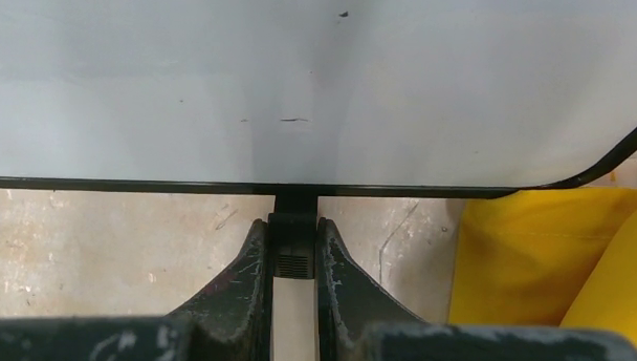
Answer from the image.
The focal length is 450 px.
Input: The spot at (125, 78) to the spot at (622, 36), how far? Answer in centimetres. Number only.
Output: 9.4
Input: The spot at (67, 105) to the spot at (400, 218), how far? Answer in centimetres. Number only.
Output: 10.8
Input: The spot at (39, 57) to the spot at (481, 357), how far? Answer in centimetres. Number only.
Output: 9.5
